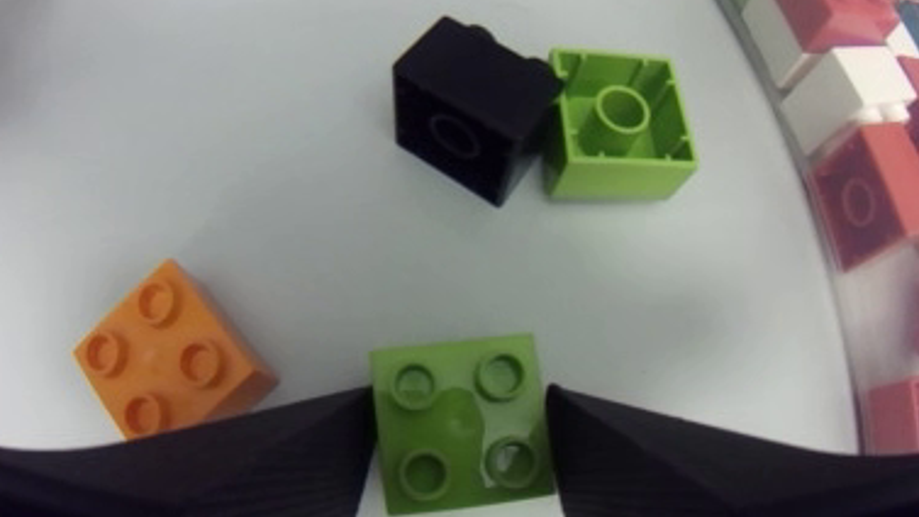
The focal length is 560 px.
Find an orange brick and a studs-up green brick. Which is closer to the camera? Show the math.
Orange brick: at (179, 376), depth ≈ 9.4 cm
Studs-up green brick: at (454, 391), depth ≈ 11.9 cm
Comparison: 9.4 < 11.9
Answer: orange brick
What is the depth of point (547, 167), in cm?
13.2
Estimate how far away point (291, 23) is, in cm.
14.8
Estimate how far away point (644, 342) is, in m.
0.125
